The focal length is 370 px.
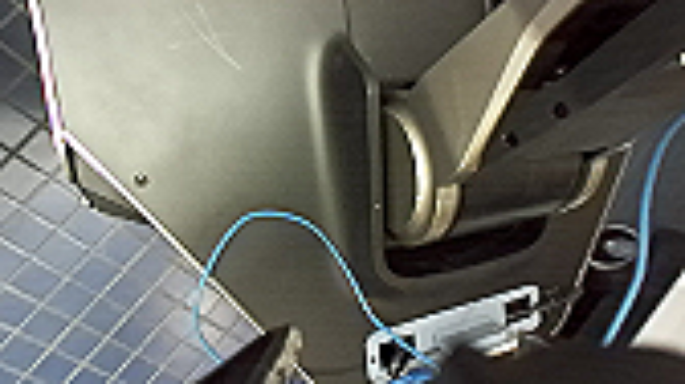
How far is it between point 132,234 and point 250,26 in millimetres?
422

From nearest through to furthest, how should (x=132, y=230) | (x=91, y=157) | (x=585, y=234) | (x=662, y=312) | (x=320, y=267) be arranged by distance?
(x=91, y=157)
(x=320, y=267)
(x=585, y=234)
(x=132, y=230)
(x=662, y=312)

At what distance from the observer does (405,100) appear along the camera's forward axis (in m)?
0.28

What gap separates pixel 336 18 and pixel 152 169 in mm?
196

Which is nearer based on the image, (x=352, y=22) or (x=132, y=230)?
(x=352, y=22)

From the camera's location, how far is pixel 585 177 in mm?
301

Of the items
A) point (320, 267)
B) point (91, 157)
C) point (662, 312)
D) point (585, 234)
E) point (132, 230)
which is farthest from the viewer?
point (662, 312)

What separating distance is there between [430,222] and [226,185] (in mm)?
162

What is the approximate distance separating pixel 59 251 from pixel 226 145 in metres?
0.42

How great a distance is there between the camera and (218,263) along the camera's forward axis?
29.5cm

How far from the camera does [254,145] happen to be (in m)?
0.30

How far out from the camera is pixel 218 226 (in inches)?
11.59

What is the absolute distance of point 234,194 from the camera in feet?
0.98

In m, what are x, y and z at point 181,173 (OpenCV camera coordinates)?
(-0.121, -0.022, 0.282)

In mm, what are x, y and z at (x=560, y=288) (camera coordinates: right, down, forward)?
(269, 103, 438)

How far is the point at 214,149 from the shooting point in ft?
0.95

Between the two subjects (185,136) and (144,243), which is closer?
(185,136)

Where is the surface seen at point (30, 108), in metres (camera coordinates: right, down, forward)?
(-0.414, -0.126, 0.489)

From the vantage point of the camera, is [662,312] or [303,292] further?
[662,312]

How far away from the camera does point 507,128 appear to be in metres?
0.23

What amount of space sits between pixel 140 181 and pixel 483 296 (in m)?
0.35

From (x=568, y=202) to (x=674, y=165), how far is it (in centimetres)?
90.0

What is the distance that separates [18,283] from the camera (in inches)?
20.76
